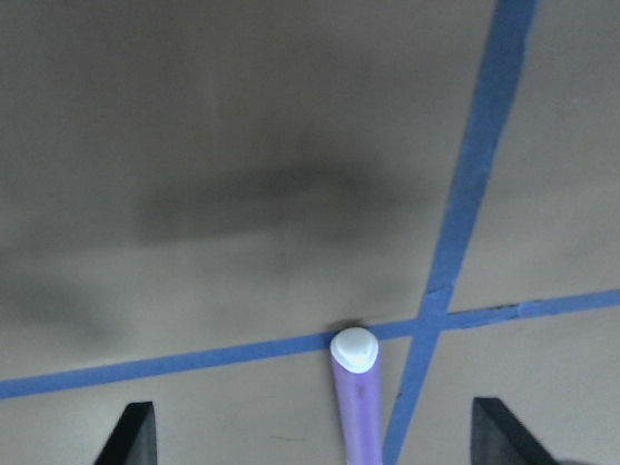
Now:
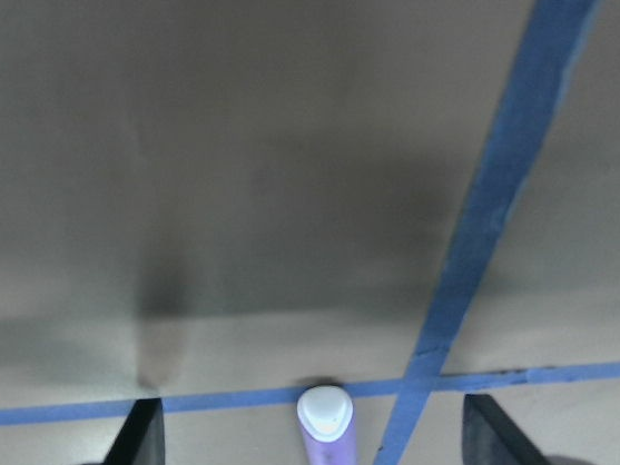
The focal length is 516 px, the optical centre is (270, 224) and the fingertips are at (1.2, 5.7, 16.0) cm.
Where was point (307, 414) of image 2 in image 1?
[340, 351]
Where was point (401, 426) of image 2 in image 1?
[416, 370]
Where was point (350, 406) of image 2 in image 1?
[375, 342]
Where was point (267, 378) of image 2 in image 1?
[301, 325]
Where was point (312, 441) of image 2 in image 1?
[346, 374]
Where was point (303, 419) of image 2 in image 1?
[337, 356]
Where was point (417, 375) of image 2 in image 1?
[429, 314]
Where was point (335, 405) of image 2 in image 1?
[364, 342]
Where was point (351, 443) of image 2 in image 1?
[377, 381]
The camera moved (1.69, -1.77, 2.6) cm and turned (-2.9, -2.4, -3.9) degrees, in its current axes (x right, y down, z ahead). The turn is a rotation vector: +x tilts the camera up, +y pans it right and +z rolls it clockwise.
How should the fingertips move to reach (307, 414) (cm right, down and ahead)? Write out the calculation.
Match in image 1: (340, 351)
Lens distortion: small
Without the rotation = (340, 351) rotated by (2.9, 2.4, 3.9) degrees = (353, 329)
Shift in y = 329 - 414 = -85 px
Pixels from centre = 329 - 224 = 105 px
Depth = (focal length · move down - pixels from centre · move ahead) / shift = (516 · (-1.77) - 105 · 2.6) / (-85) = (-913.32 - 273) / (-85) = -1186.32 / (-85) = 14.0 cm
Right of the camera = (x - centre x) · depth / focal length = (307 - 270) · 14.0 / 516 = 1.0 cm
Down from the camera = (y - centre y) · depth / focal length = (414 - 224) · 14.0 / 516 = 5.2 cm
From the fingertips = (right, down, depth) - fingertips = (1.0, 5.2, 14.0) - (1.2, 5.7, 16.0) = (-0.2, -0.5, -2.0) cm
Between the fingers? yes
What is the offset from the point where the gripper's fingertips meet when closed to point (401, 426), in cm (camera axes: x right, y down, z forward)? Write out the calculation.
Match in image 1: (416, 370)
Lens distortion: small
Without the rotation = (416, 370) rotated by (2.9, 2.4, 3.9) degrees = (428, 354)
Shift in y = 354 - 426 = -72 px
Pixels from centre = 354 - 224 = 130 px
Depth = (focal length · move down - pixels from centre · move ahead) / shift = (516 · (-1.77) - 130 · 2.6) / (-72) = (-913.32 - 338) / (-72) = -1251.32 / (-72) = 17.4 cm
Right of the camera = (x - centre x) · depth / focal length = (401 - 270) · 17.4 / 516 = 4.4 cm
Down from the camera = (y - centre y) · depth / focal length = (426 - 224) · 17.4 / 516 = 6.8 cm
From the fingertips = (right, down, depth) - fingertips = (4.4, 6.8, 17.4) - (1.2, 5.7, 16.0) = (3.2, 1.1, 1.4) cm
Between the fingers? maybe
